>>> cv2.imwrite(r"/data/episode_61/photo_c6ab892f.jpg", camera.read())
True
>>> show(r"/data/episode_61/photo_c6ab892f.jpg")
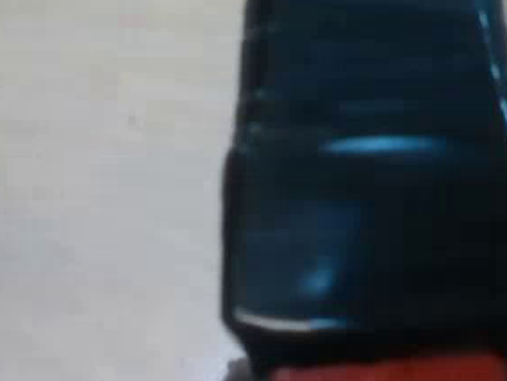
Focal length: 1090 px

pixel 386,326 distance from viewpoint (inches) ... 3
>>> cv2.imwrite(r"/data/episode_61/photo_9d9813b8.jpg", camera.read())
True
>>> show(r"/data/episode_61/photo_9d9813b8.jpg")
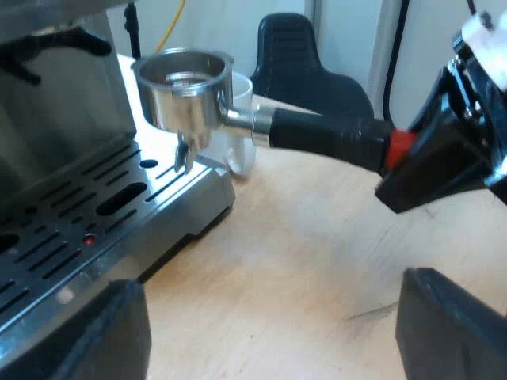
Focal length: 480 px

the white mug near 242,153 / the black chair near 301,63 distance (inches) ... 28
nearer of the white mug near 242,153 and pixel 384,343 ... pixel 384,343
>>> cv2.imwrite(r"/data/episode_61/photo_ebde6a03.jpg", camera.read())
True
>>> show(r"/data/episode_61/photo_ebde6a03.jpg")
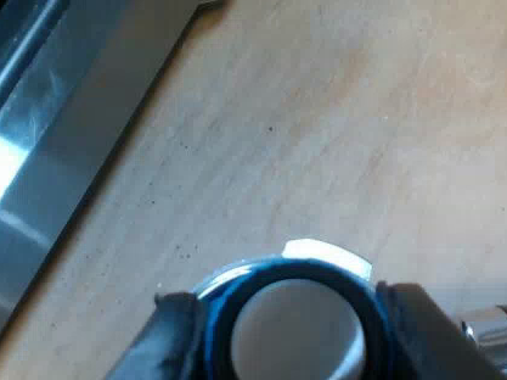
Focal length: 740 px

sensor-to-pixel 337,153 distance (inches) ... 9
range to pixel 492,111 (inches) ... 9
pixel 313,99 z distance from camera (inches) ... 9
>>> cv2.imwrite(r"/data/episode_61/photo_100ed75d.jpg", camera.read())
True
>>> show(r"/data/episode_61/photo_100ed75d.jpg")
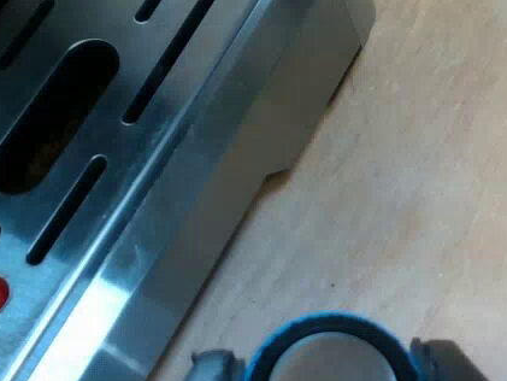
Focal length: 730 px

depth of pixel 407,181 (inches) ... 10
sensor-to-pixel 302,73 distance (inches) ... 10
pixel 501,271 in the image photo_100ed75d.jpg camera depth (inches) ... 9
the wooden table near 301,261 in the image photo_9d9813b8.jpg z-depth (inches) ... 18
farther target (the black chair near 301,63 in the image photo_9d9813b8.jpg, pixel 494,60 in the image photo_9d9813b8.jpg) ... black chair near 301,63 in the image photo_9d9813b8.jpg
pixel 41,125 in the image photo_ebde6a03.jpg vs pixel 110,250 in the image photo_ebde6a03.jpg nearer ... pixel 41,125 in the image photo_ebde6a03.jpg
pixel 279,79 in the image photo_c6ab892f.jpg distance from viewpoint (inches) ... 4
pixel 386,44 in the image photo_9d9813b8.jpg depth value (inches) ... 53
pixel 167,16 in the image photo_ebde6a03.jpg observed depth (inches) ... 8
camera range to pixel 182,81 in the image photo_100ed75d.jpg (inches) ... 9
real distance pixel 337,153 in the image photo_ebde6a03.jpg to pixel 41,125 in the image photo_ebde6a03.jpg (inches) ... 4
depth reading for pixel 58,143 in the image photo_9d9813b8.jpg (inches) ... 17
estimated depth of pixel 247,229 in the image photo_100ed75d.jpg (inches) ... 10
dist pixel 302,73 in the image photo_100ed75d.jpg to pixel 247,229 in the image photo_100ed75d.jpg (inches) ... 2
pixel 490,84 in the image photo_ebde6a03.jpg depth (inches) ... 9
